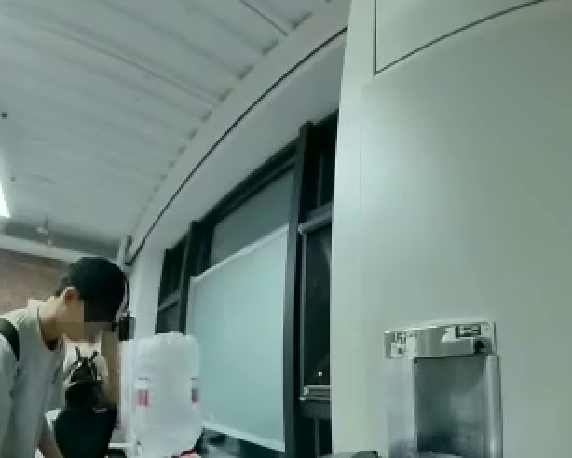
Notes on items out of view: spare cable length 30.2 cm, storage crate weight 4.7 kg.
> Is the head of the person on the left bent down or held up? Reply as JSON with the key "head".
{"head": "bent down"}
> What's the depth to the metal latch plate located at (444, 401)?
~79 mm.
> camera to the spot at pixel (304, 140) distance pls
~1699 mm.
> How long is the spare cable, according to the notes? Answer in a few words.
30.2 cm long
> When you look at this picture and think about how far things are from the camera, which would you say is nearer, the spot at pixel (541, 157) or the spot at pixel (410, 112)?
The spot at pixel (541, 157).
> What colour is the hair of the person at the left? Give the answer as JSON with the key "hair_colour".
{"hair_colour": "black"}
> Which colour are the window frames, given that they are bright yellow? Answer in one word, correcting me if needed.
Black
